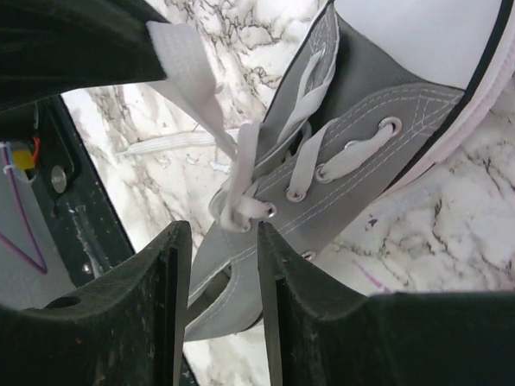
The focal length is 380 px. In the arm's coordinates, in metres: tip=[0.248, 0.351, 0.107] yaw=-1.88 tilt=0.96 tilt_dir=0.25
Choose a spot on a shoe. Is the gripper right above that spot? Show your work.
Shoe: at (405, 61)
Where the gripper would land: (270, 214)
Offset right in the picture ≈ 0.055 m
Offset up in the picture ≈ 0.065 m
Picture right, in the arm's axes = (cos(yaw), sin(yaw)) = (cos(-1.88), sin(-1.88)) = (-0.304, -0.953)
Picture up, in the arm's axes = (-sin(yaw), cos(yaw)) = (0.953, -0.304)
Move = offset right × picture right + offset up × picture up = 0.055 × (-0.304, -0.953) + 0.065 × (0.953, -0.304) = (0.045, -0.072) m
New position = tip + move = (0.248, 0.351) + (0.045, -0.072) = (0.293, 0.279) m
Length of the move = √(0.045² + (-0.072)²) = 0.085 m
Lined up (within 0.02 m)? 0.085 ≥ 0.02, so no
